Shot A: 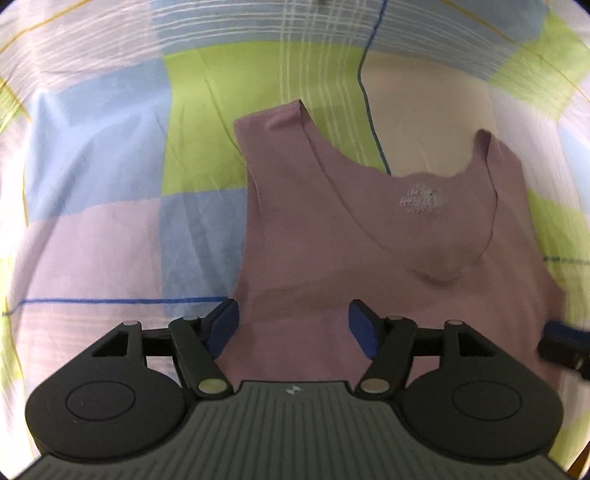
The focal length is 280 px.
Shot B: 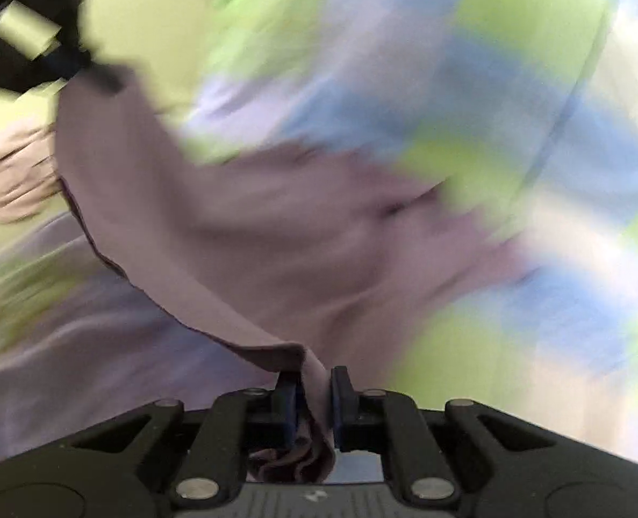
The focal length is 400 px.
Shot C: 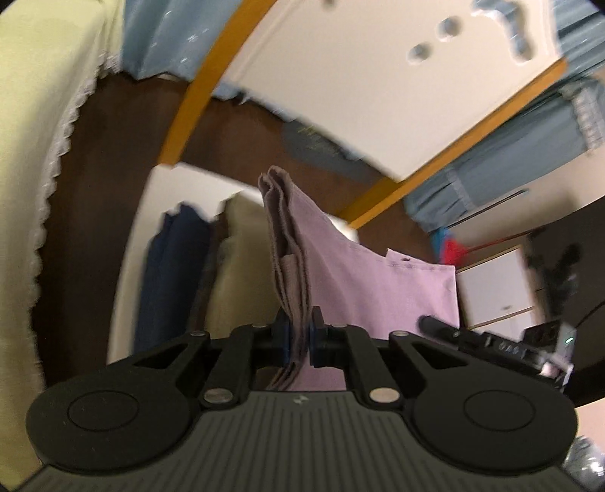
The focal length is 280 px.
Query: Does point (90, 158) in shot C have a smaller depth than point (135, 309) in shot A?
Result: Nope.
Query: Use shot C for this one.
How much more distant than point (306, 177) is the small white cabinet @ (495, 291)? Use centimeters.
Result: 42
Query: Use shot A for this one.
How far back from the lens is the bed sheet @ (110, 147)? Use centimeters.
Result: 17
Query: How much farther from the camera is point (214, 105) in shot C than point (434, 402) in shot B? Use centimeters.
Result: 66
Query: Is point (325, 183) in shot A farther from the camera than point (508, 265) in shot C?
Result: Nope.
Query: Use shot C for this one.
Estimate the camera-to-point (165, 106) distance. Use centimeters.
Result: 77
